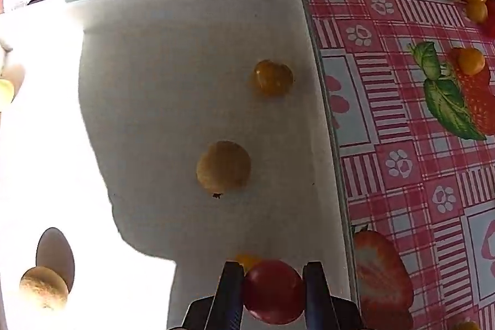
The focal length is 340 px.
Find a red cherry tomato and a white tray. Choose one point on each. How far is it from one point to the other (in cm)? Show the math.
Red cherry tomato: at (273, 289), depth ≈ 10.9 cm
White tray: at (322, 120), depth ≈ 17.2 cm
Gap across the image ≈ 7.2 cm
Depth gap = 17.2 − 10.9 = 6.3 cm
Straight-line distance = √(gap across the image² + depth gap²) = √(7.2² + 6.3²) = 9.6 cm
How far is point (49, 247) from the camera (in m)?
0.159
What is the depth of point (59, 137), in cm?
17.0
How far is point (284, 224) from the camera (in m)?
0.183
